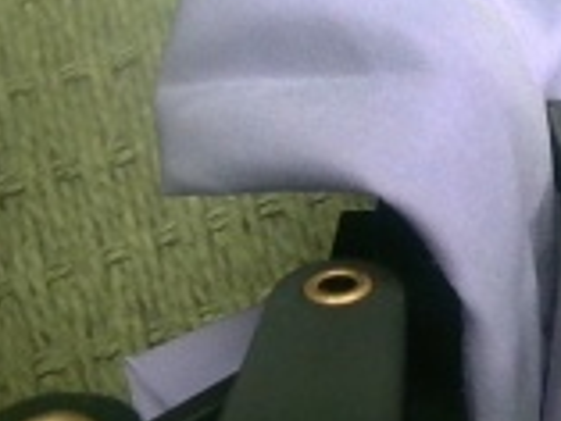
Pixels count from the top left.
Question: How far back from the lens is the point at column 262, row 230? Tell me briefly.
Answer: Around 20.7 centimeters.

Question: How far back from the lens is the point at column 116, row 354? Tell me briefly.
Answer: Around 20.2 centimeters.

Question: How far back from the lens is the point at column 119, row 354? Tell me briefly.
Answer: Around 20.1 centimeters.

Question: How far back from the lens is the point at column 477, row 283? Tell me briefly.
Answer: Around 8.6 centimeters.

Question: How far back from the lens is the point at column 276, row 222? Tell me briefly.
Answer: Around 20.7 centimeters.

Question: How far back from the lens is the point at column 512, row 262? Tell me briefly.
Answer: Around 8.8 centimeters.

